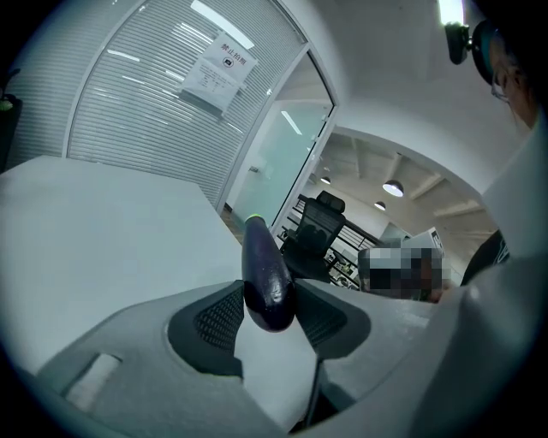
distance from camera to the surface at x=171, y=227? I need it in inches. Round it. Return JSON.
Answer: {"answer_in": 13}
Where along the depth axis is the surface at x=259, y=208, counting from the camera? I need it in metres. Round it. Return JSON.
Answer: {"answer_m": 2.08}
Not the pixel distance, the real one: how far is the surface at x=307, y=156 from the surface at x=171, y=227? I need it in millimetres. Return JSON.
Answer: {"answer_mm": 1741}
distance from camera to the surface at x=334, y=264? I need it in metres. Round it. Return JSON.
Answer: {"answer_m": 1.23}
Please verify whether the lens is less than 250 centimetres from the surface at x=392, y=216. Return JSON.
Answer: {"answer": false}
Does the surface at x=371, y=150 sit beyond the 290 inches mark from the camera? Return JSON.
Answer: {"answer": false}
